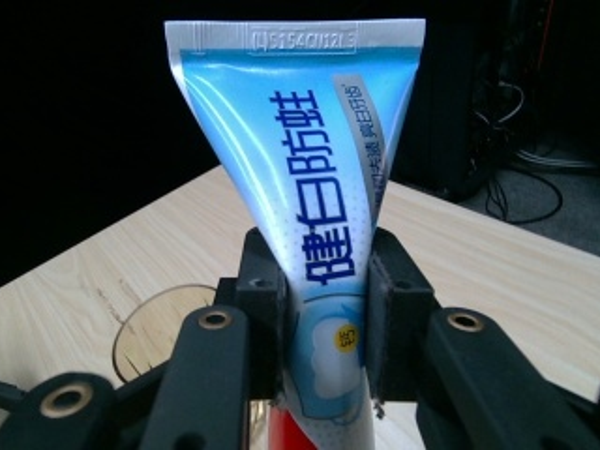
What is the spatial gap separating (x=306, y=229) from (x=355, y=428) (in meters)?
0.045

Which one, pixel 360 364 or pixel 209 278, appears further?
pixel 209 278

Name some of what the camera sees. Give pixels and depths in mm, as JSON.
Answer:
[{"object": "toothpaste tube", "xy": [306, 188], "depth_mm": 84}]

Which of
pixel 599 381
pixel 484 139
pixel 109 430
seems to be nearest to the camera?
pixel 109 430

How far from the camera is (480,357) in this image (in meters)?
0.062

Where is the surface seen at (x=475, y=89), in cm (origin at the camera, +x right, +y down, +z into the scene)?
(53.0, -41.3, 126.4)

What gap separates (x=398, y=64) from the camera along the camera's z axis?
9.6cm

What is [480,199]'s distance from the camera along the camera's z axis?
58.64 inches

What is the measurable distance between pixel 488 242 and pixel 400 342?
0.361 meters

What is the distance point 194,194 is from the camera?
55.7 centimetres

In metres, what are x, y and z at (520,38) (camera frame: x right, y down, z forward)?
(0.765, -0.651, 1.455)

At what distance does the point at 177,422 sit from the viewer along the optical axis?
1.90 inches

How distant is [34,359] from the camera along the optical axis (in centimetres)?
37.2

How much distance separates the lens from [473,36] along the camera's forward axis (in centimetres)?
114.9

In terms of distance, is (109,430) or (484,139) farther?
(484,139)

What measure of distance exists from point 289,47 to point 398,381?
72 mm

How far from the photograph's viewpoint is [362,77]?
93 mm
